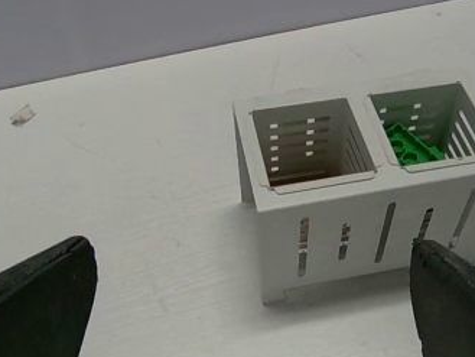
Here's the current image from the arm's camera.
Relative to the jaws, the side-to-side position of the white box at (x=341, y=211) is 0.052 m to the right.
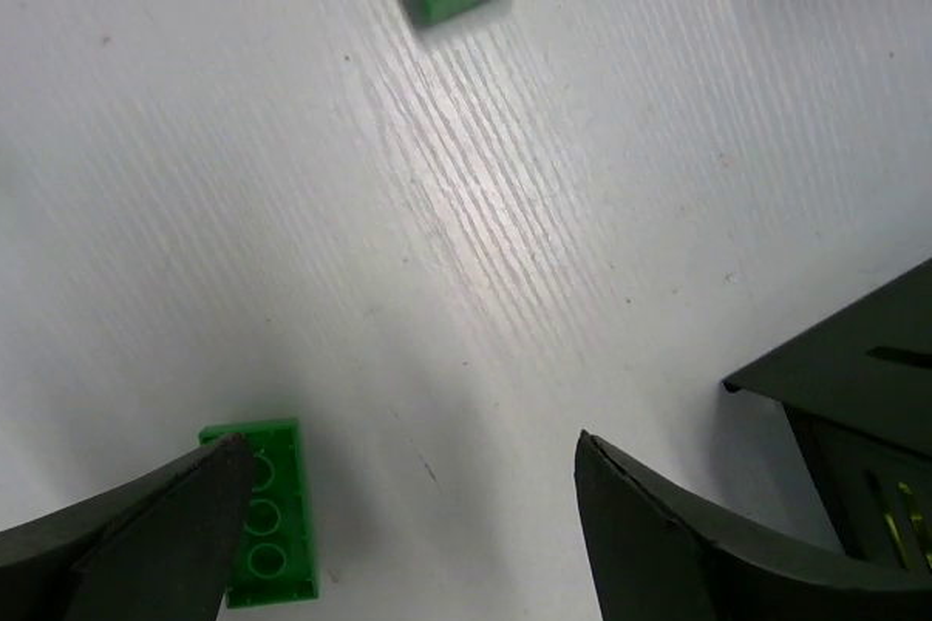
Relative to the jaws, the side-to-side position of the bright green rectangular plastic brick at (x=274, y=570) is 0.050 m to the left.
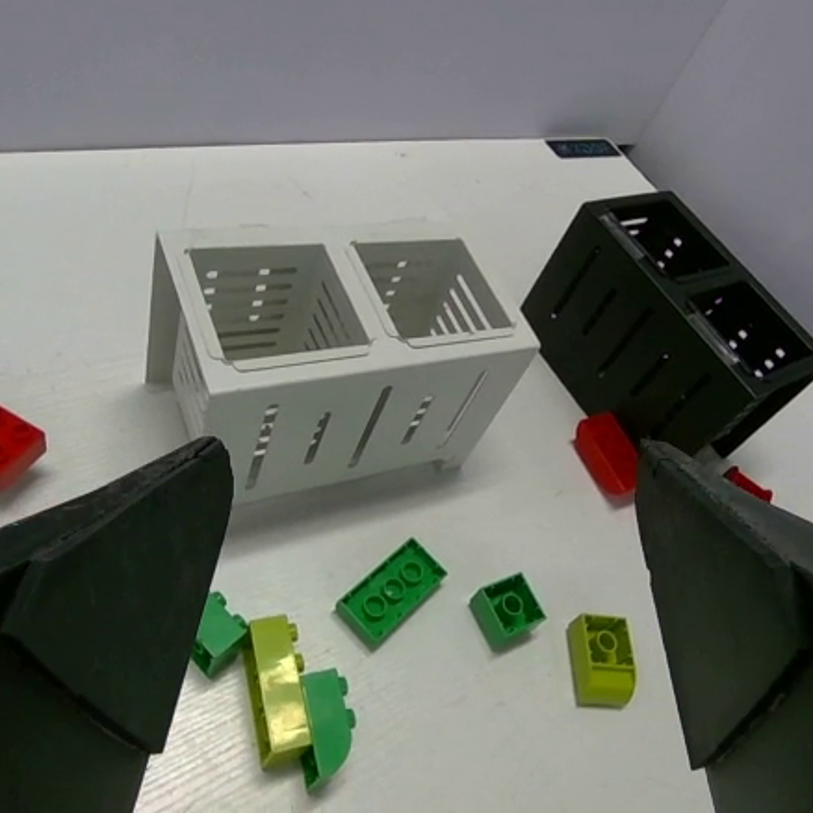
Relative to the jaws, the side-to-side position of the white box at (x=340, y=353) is 0.053 m to the left.
